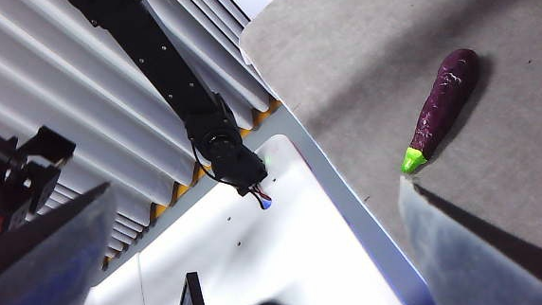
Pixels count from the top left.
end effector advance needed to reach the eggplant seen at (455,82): 36.1 cm
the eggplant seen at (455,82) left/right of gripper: right
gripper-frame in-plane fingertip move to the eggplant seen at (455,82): 22.5 cm right / 8.0 cm down
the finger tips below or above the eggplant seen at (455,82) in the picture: below
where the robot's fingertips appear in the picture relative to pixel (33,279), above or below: above
